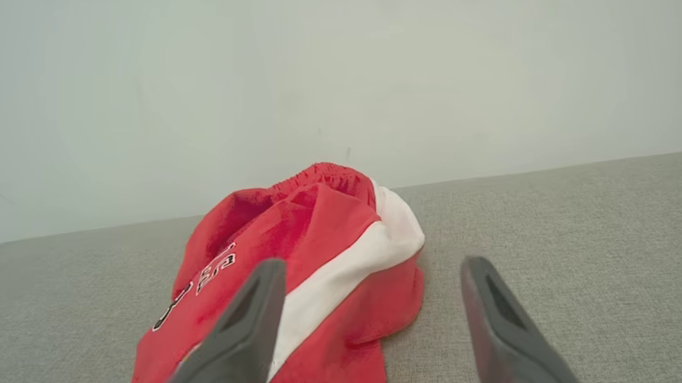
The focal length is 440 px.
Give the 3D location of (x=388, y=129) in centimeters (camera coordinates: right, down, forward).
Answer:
(6.7, -8.5, 62.3)

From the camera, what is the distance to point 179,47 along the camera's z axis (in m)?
0.637

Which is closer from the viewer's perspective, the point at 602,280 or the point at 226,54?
the point at 602,280

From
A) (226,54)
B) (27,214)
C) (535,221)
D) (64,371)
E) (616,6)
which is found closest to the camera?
(64,371)

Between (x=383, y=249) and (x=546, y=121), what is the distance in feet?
1.456

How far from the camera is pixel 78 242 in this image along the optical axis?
1.708 ft

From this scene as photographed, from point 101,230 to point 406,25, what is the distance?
0.451 m

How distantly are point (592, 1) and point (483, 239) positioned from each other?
1.224 ft

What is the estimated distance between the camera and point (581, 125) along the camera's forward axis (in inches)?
22.31

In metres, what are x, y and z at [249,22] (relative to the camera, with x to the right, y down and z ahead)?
(-0.114, -0.211, 0.608)

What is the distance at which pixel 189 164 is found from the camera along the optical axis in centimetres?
70.2

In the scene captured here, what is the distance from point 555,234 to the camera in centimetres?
31.0

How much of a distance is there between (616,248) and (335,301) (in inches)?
8.19

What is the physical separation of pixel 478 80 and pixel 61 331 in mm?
519

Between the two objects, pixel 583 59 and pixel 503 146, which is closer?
pixel 583 59

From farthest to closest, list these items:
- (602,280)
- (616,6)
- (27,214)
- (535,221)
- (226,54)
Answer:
(27,214)
(226,54)
(616,6)
(535,221)
(602,280)

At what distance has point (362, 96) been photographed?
2.012 feet

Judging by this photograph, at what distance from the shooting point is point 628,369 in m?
0.192

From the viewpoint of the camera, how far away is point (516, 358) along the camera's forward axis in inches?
2.84

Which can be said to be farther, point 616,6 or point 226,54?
point 226,54

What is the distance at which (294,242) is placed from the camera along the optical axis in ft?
0.806

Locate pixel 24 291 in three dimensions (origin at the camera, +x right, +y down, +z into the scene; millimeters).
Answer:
(-292, 93, 421)

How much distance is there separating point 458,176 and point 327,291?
0.463m
